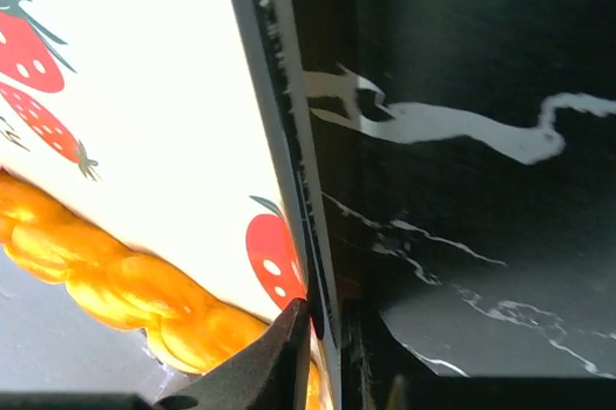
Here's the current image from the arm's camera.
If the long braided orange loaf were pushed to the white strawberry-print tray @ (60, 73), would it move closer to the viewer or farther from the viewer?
Closer
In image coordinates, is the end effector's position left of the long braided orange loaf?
Nope
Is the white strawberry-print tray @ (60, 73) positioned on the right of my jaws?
Nope
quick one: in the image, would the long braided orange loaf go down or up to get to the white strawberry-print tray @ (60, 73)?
Up
